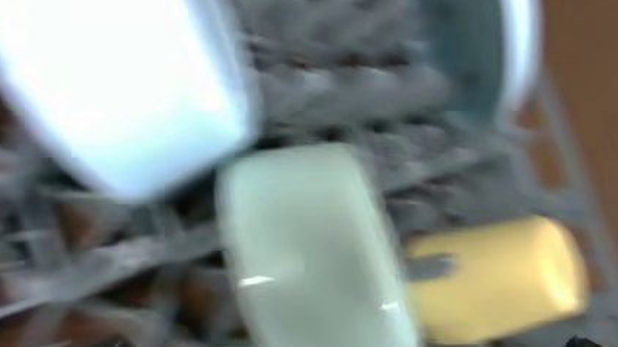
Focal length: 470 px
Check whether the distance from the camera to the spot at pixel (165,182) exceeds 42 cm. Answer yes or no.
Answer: no
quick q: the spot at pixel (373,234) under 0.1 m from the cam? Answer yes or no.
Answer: no
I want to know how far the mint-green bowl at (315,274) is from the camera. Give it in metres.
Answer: roughly 0.16 m
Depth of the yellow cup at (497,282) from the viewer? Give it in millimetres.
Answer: roughly 271 mm
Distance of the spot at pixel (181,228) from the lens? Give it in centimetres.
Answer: roughly 22 cm
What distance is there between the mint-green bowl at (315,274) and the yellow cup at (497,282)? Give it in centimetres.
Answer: roughly 16 cm
